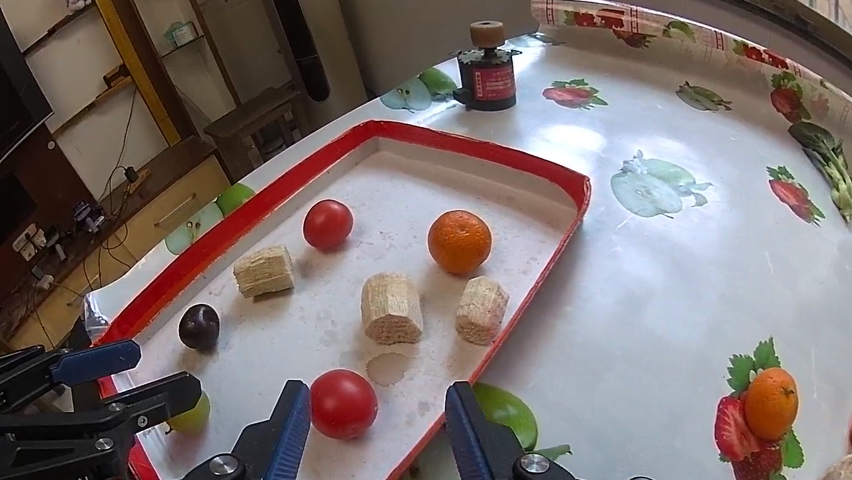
Q1. Is the smaller pale tan chunk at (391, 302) narrow enough to be grasped by fingers that can open only to 6 cm?
A1. Yep

Q2. Which is true of the red-rimmed white tray at (398, 174) compared with the round red tomato at (342, 398): it is farther from the camera, or it is closer to the camera?
A2. farther

Q3. From where the camera sits, is the smaller pale tan chunk closer or farther than the red-rimmed white tray at (398, 174)?
A3. closer

Q4. If the round red tomato at (342, 398) were slid to the smaller pale tan chunk, which way would it move in the image, down or up?
A4. up

Q5. Direction in the image for moving the red-rimmed white tray at (398, 174) to the round red tomato at (342, 398)? Answer up or down.
A5. down

